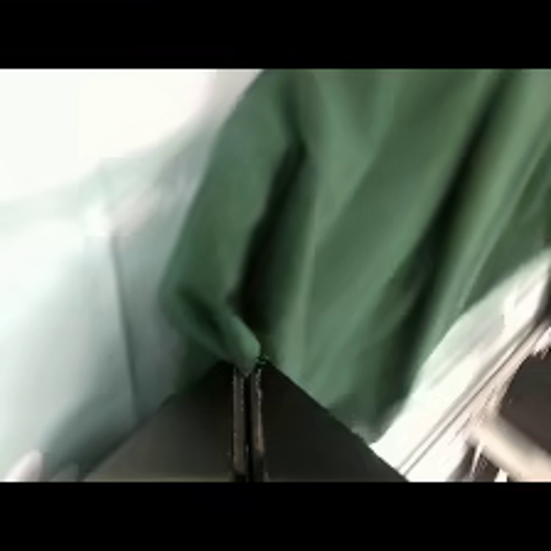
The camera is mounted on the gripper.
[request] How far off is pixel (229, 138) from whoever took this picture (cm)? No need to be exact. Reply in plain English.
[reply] The depth of pixel (229, 138) is 22 cm.
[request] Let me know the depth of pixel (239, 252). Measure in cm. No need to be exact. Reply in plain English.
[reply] Pixel (239, 252) is at a depth of 24 cm.
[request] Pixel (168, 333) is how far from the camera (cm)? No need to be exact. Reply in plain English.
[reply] The photo places pixel (168, 333) at a depth of 24 cm.
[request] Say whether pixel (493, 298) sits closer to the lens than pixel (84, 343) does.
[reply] nope
